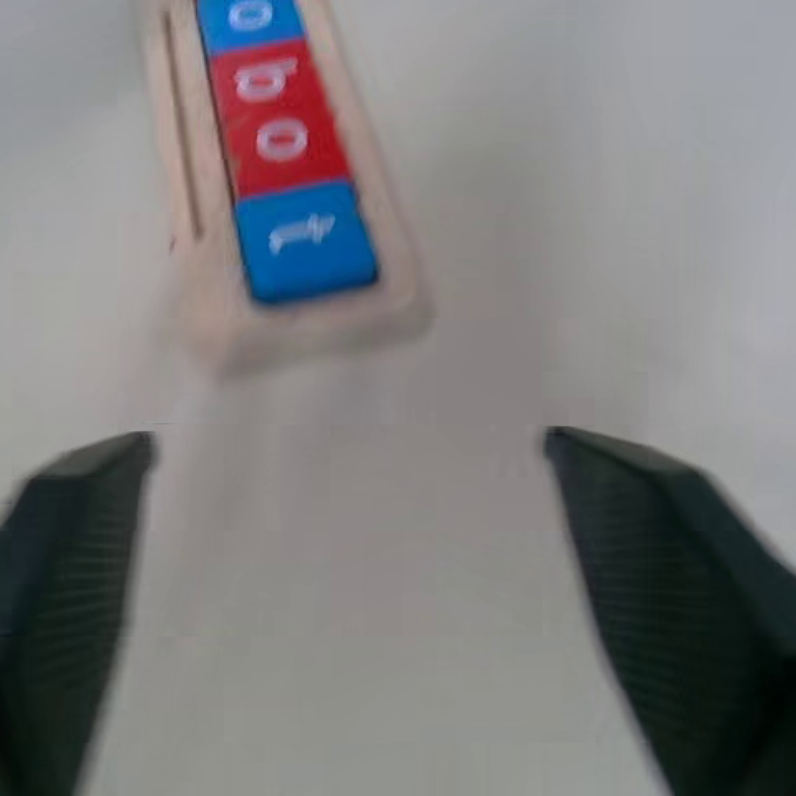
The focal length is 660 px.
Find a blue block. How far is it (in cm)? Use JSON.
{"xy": [305, 244], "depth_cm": 17.1}
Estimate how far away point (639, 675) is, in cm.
7.5
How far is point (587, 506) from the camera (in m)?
0.089
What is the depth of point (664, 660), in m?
0.071
